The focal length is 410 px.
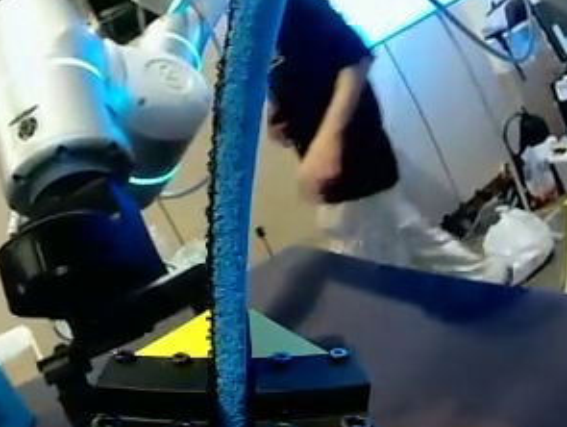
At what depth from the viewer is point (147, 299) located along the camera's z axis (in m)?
0.21

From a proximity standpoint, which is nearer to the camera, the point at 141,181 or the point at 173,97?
the point at 173,97

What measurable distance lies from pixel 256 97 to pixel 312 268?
723 mm

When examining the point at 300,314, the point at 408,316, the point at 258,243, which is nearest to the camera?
the point at 408,316

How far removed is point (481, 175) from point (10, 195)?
9.049 feet

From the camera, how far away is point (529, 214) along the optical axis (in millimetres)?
1621

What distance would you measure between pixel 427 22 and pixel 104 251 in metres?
2.68

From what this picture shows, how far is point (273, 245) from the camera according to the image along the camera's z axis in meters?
2.16

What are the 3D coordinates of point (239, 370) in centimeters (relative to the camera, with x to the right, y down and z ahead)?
(-0.8, 3.2, 7.9)

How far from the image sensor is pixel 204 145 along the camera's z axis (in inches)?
82.71

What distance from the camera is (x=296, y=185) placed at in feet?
7.09

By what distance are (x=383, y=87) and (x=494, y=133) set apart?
0.92 meters

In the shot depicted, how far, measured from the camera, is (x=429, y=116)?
2.38 meters

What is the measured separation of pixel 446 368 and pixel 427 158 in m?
2.25

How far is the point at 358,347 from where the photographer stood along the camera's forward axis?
433 mm

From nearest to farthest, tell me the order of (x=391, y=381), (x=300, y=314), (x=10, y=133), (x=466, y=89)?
1. (x=10, y=133)
2. (x=391, y=381)
3. (x=300, y=314)
4. (x=466, y=89)

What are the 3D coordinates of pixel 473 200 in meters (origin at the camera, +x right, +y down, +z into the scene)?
(1.255, -0.047, 2.472)

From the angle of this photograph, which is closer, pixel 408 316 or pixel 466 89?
pixel 408 316

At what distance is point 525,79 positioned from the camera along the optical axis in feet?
7.51

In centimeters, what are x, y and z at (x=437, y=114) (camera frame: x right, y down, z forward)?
(98.4, -59.2, 238.6)

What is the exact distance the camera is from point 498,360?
0.945ft

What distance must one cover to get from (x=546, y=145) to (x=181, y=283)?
2455 millimetres

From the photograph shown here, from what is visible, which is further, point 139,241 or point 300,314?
point 300,314
